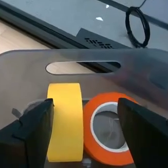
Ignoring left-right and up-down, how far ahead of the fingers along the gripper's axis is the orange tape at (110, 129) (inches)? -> 1.4
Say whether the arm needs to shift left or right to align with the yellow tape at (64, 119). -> left
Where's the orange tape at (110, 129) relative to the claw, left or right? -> right
